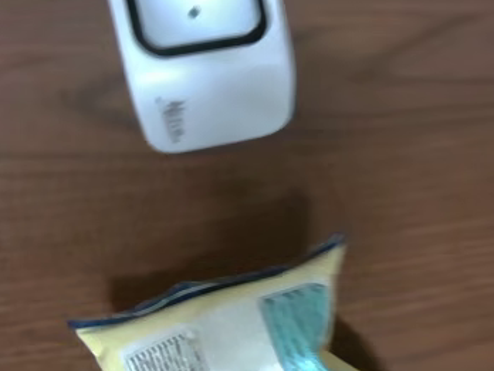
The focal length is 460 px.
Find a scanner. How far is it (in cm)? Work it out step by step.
Position in the image: (202, 30)
Opposite edges: (125, 71), (288, 38)
Apparent span = sqrt((288 - 125)**2 + (71 - 38)**2) = 166 px
True span ~ 8.5 cm
Distance from the camera = focal length * true span / apparent span = 460 * 8.5 / 166 = 23.6 cm
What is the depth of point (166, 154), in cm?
28.6
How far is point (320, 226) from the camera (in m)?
0.28
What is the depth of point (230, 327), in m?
0.20
